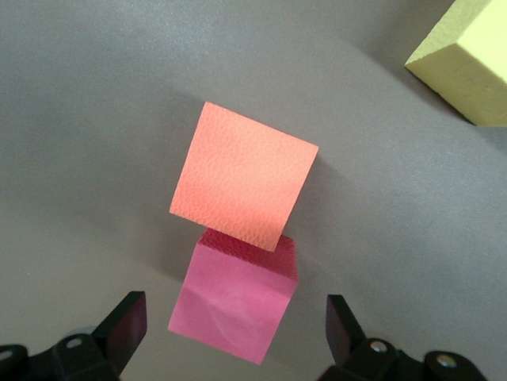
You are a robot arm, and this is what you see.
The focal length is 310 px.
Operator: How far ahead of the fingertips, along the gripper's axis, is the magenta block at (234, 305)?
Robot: 0.3 inches.
